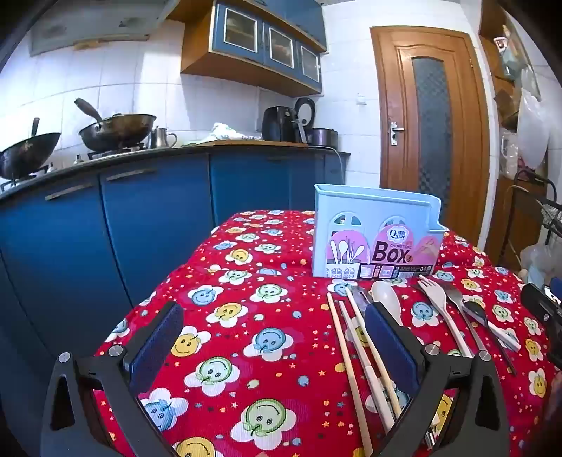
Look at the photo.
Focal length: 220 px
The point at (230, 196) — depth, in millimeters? About 798 mm
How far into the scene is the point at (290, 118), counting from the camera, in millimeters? About 1218 mm
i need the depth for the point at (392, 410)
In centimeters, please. About 9 cm
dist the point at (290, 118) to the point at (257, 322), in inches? About 53 in
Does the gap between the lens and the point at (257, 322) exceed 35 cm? No
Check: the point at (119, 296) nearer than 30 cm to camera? No
